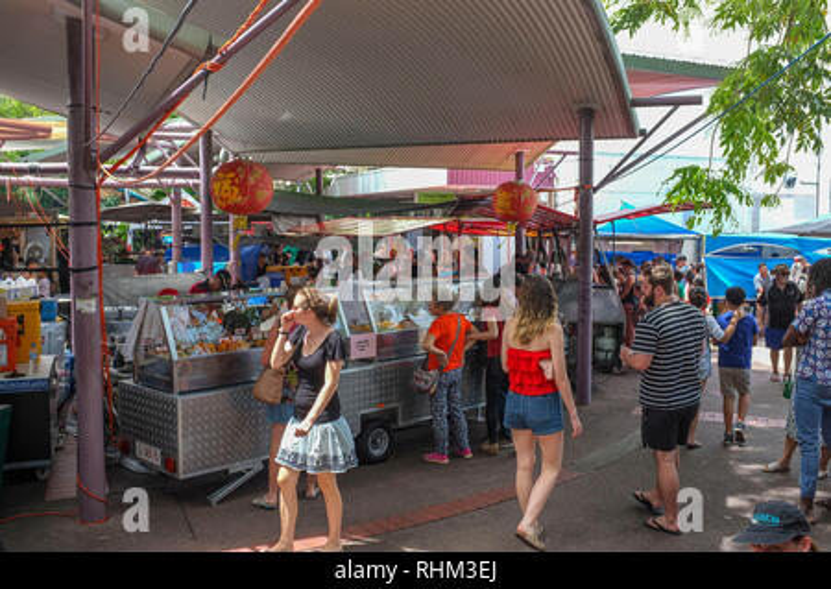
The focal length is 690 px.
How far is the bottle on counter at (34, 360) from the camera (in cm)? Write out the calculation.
Endpoints: (33, 342), (33, 374)
Real span ≈ 31.4 cm
Apparent span = 374 - 342 = 32 px
Distance from the camera = focal length * real span / apparent span = 690 * 31.4 / 32 = 677.1 cm
